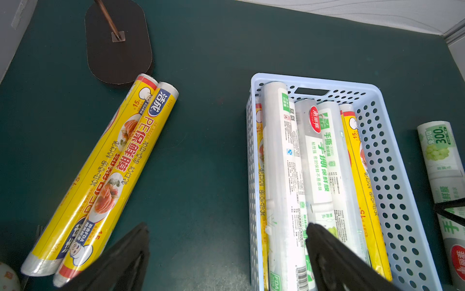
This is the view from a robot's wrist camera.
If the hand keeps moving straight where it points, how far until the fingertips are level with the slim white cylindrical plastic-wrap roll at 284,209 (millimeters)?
It's 96 mm.
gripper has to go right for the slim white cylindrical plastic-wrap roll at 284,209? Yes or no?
yes
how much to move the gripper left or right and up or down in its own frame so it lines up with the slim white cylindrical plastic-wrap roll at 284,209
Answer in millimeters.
Move 75 mm right and 91 mm down.
